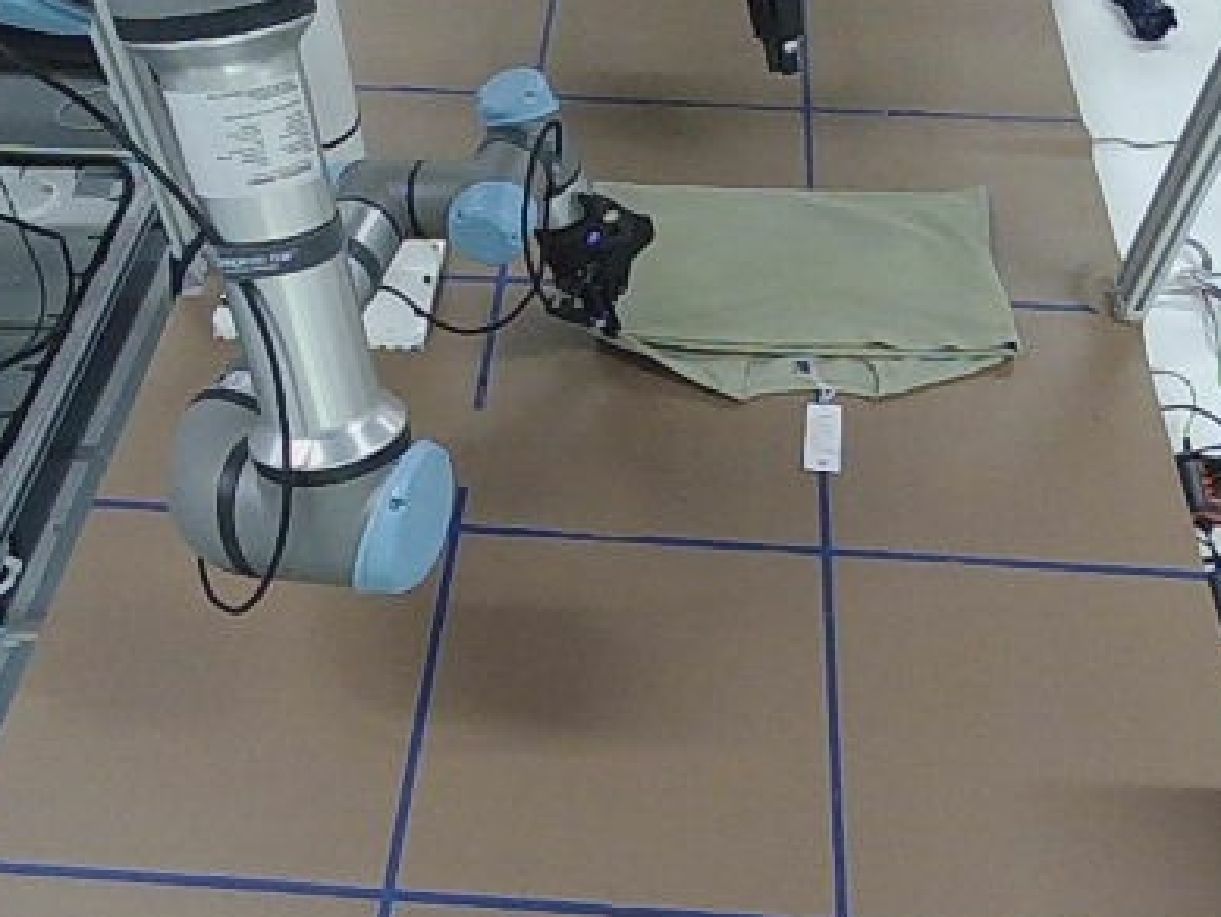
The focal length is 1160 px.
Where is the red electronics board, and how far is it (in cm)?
(1206, 478), 137.6 cm
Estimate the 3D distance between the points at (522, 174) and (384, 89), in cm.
74.8
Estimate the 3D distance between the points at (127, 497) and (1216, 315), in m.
1.418
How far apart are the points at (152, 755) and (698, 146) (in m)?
1.102
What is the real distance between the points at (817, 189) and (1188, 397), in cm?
55.1
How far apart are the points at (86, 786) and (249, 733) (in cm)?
15.1
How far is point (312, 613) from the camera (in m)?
1.189
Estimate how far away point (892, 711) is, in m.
1.121
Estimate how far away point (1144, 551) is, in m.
1.234
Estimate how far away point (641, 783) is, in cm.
107.9
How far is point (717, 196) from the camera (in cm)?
155.4
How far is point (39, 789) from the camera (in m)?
1.072
